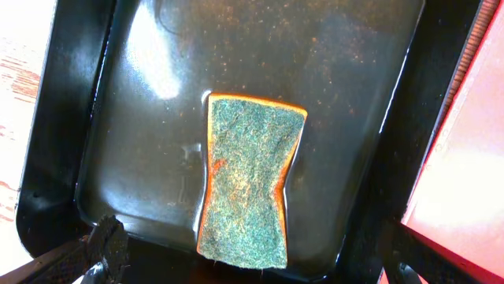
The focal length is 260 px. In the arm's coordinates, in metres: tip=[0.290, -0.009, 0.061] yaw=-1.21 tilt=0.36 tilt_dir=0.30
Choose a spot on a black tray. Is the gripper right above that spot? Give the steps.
Black tray: pixel (144, 54)
Going straight down, the gripper lands at: (249, 188)
Error right in the picture ≈ -0.066 m
Error up in the picture ≈ 0.083 m
Picture right, in the arm's axes = (cos(yaw), sin(yaw)) = (cos(-1.21), sin(-1.21)) = (0.353, -0.936)
Picture up, in the arm's axes = (-sin(yaw), cos(yaw)) = (0.936, 0.353)
Move = error right × picture right + error up × picture up = -0.066 × (0.353, -0.936) + 0.083 × (0.936, 0.353) = (0.054, 0.091) m
Goal = tip + move = (0.290, -0.009) + (0.054, 0.091) = (0.344, 0.082) m
Distance to move = √(0.054² + 0.091²) = 0.106 m
Lined up (within 0.02 m)? 0.106 ≥ 0.02, so no
